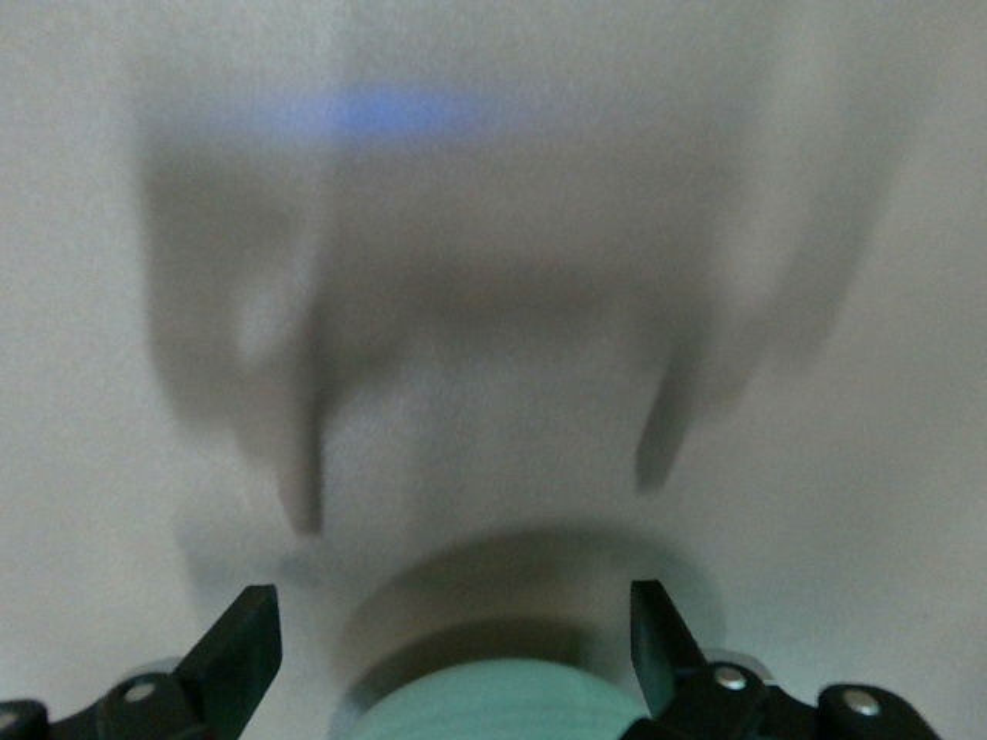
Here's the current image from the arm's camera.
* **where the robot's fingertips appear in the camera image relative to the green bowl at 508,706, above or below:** above
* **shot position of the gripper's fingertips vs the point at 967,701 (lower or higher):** higher
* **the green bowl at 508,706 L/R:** right
